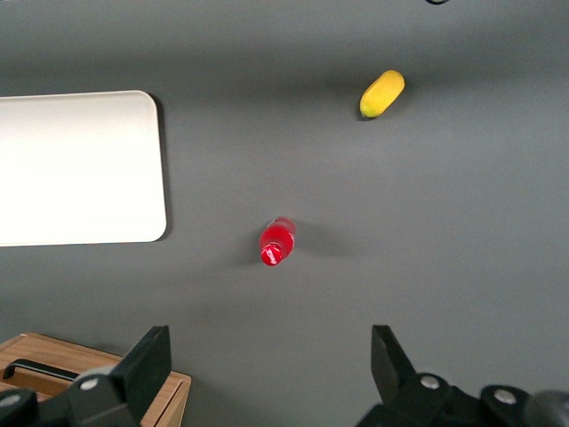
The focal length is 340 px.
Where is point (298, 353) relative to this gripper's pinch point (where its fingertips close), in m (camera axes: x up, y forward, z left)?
(-0.212, 0.495, -0.028)

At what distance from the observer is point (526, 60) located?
0.576 meters

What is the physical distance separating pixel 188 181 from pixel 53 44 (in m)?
0.329

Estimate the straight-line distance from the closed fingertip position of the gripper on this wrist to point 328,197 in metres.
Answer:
0.471

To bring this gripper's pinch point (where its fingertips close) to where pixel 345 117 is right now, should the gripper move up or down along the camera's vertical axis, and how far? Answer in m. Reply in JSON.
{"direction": "up", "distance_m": 0.220}

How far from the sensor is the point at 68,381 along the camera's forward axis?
53.9 centimetres

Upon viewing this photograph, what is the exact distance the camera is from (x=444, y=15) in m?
0.571

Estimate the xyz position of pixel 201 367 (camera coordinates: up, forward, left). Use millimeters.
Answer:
(-298, 659, 169)

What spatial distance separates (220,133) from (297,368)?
46.1 cm

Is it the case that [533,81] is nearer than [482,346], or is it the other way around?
[533,81]

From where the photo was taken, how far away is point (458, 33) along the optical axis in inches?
22.58

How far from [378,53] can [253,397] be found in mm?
673

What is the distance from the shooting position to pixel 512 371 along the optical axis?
64.5cm

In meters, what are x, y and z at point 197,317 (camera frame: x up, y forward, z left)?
(-0.195, 0.645, 0.172)

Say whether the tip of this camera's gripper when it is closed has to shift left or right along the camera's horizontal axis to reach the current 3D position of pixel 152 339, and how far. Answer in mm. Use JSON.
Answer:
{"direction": "left", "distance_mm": 41}

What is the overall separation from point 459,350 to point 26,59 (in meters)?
0.946

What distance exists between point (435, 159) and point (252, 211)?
336 millimetres

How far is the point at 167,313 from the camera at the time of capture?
646 millimetres

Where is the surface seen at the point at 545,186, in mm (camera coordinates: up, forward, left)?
(49, 601, -455)

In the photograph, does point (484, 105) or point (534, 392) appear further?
point (534, 392)

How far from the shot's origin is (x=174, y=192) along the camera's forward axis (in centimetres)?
61.7

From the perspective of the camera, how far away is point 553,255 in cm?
61.5

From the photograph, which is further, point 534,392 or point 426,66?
point 534,392

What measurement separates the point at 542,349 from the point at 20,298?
997mm

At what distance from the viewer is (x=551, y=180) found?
1.966 feet
